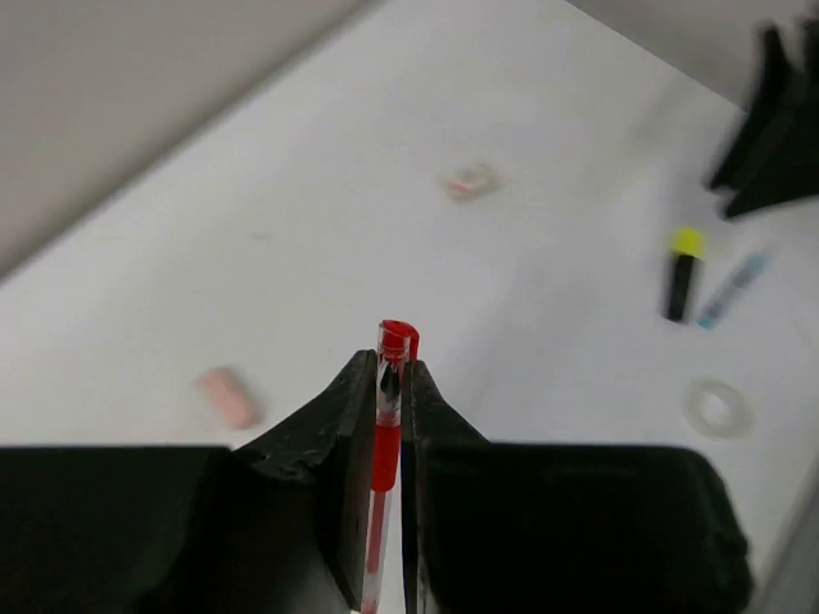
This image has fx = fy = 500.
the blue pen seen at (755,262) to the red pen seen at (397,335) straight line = 55.2 cm
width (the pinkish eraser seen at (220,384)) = 3.0 cm
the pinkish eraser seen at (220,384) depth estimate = 46.1 cm
